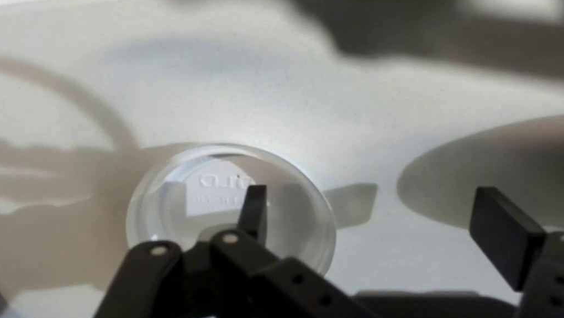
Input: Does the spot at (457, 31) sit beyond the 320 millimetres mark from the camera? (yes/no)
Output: No
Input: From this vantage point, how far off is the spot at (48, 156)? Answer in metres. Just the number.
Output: 0.189
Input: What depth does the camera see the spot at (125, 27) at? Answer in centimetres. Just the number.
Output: 16.3
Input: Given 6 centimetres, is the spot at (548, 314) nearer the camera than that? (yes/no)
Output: No
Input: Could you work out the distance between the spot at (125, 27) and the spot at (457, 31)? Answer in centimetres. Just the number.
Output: 13.0
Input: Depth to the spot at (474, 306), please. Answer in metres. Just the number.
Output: 0.091
